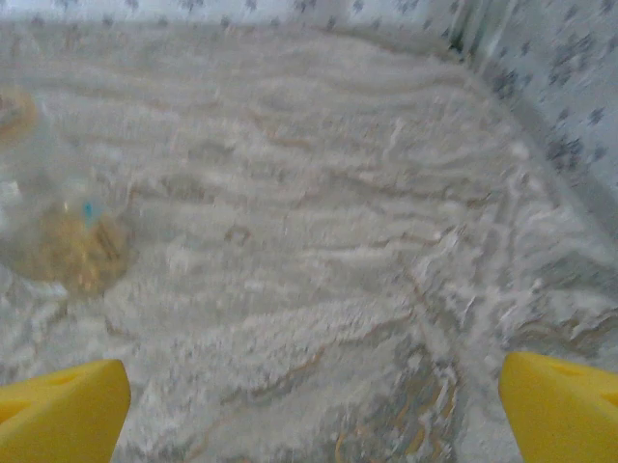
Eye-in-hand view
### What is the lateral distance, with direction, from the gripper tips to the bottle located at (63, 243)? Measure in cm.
Left: 10.7 cm

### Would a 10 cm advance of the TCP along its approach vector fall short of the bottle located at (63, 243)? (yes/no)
No

